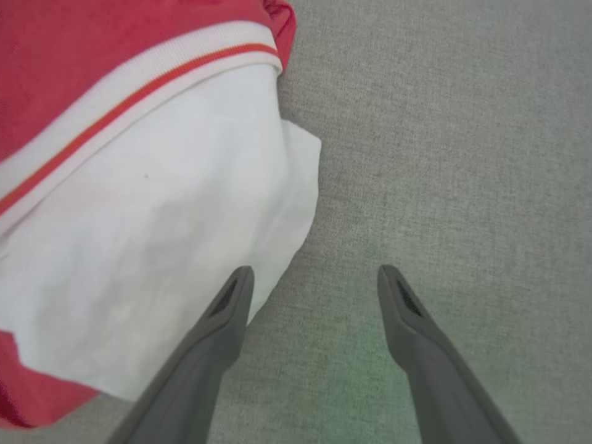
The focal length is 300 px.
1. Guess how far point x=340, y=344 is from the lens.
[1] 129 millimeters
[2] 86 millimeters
[1] 129 millimeters
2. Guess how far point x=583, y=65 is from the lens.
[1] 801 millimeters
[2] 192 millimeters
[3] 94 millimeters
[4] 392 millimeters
[2] 192 millimeters
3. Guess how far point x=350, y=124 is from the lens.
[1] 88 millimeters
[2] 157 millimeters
[2] 157 millimeters
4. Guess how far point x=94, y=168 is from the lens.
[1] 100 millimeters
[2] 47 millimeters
[1] 100 millimeters
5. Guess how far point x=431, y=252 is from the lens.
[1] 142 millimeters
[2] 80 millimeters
[1] 142 millimeters
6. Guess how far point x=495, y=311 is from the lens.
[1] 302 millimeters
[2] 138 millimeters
[2] 138 millimeters
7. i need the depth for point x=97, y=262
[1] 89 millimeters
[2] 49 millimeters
[1] 89 millimeters
